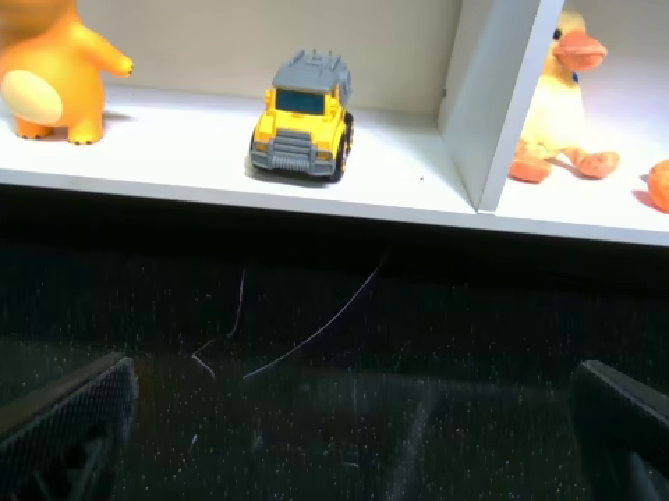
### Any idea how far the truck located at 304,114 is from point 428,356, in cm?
18.4 centimeters

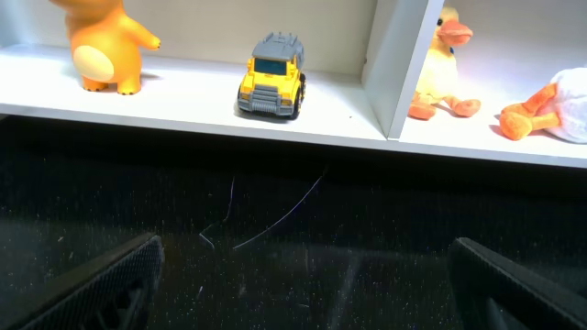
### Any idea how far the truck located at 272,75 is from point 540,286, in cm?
26.2 centimeters

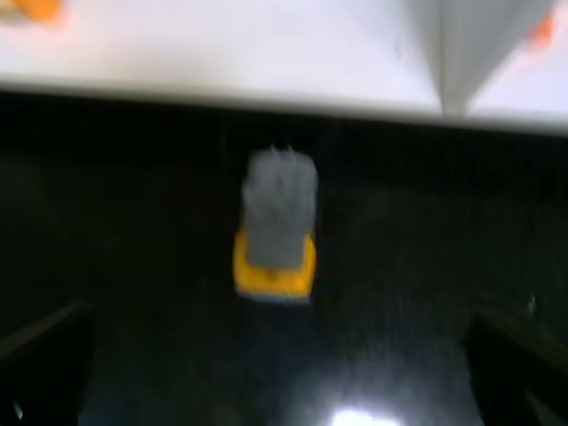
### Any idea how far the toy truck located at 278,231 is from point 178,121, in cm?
15.9 centimeters

